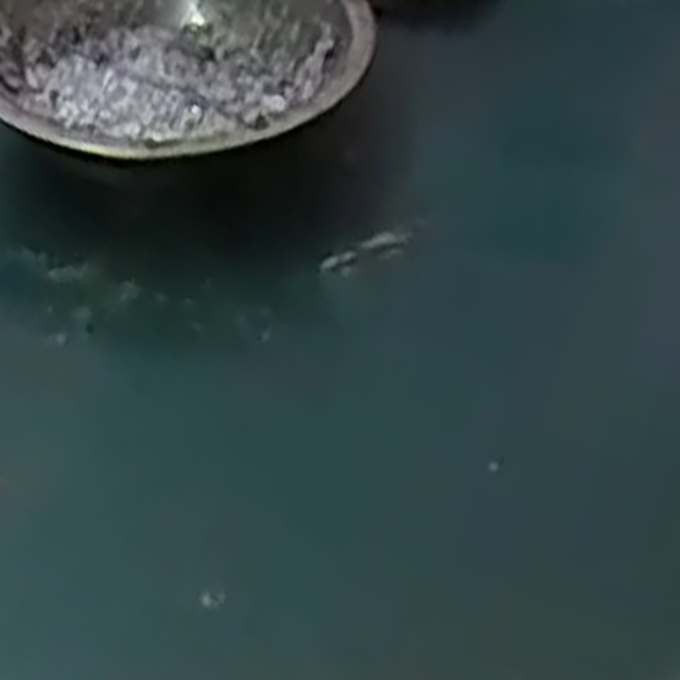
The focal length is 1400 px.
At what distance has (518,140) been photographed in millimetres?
454

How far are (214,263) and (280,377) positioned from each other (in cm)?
4.5

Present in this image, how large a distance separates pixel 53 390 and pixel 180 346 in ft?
0.122

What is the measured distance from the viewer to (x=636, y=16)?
0.483 metres

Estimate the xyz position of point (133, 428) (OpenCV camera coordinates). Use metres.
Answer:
(-0.055, 0.024, 0.370)

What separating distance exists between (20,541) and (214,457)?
54 millimetres

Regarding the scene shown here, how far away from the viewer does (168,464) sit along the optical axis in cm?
36.1

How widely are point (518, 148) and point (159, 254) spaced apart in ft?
0.413

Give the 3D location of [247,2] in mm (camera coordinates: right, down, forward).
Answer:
(-31, -112, 460)

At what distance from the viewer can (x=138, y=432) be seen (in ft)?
1.213

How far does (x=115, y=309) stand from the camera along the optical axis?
0.391 meters

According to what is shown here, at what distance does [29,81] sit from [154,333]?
10.7cm

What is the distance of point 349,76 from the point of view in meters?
0.397

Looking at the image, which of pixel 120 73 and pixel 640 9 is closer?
pixel 120 73

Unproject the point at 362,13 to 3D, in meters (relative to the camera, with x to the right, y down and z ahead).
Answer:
(0.007, -0.099, 0.422)

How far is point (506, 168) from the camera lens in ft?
1.467

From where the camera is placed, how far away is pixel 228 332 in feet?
1.280

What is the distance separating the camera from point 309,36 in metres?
0.444

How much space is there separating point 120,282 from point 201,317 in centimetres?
2.6

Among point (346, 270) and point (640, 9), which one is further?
point (640, 9)
